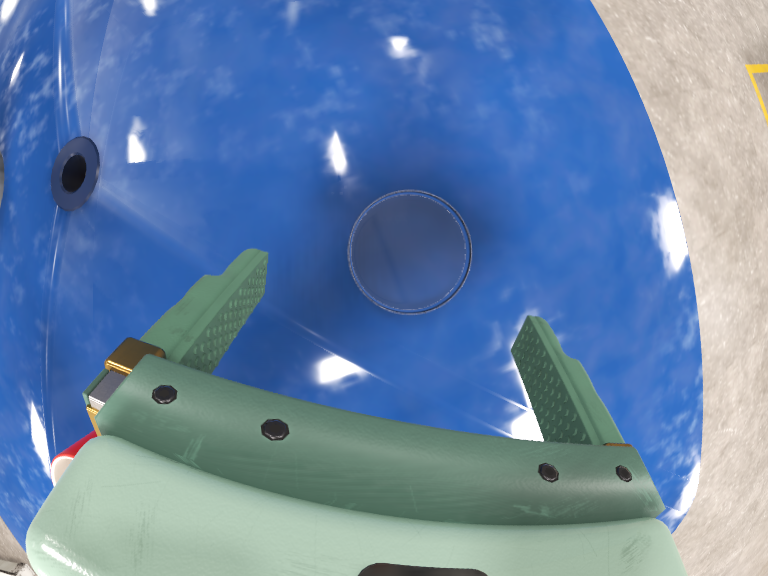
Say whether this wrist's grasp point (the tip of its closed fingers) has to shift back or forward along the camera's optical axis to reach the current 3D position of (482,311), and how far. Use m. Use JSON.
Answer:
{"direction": "forward", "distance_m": 0.123}

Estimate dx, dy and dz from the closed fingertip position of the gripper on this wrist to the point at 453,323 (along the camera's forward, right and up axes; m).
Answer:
(0.123, 0.047, -0.020)

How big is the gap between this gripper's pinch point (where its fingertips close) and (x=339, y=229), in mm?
128

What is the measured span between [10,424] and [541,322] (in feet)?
1.854

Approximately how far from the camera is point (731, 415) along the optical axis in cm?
119.6

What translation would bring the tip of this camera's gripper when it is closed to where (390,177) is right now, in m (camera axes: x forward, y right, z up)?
(0.110, -0.001, 0.087)

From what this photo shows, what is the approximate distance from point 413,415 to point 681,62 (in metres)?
1.789

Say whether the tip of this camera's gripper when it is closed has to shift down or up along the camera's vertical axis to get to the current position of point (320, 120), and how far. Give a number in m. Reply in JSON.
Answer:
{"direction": "up", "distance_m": 0.132}

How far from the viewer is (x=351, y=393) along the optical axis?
0.278 metres

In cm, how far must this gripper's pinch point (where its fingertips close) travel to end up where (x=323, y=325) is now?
13.1

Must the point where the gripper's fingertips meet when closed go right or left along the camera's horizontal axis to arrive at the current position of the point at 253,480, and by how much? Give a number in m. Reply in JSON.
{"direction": "left", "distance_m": 0.024}

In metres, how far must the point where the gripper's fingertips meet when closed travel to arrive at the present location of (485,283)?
0.141

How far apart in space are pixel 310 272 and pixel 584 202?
0.227 m

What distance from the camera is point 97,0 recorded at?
0.225 meters

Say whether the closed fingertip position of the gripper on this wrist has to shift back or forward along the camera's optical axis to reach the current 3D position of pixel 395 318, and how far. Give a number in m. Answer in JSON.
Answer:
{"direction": "forward", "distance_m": 0.121}

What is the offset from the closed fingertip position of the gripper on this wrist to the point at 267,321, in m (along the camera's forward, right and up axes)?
(0.117, -0.093, -0.018)

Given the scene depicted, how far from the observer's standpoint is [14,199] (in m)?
0.244

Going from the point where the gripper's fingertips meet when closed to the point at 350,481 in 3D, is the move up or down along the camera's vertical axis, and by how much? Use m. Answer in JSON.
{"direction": "down", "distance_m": 0.023}

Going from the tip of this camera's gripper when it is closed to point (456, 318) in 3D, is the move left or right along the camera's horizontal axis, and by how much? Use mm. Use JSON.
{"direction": "right", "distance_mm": 49}

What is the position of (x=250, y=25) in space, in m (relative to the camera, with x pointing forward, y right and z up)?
(0.243, -0.112, 0.220)
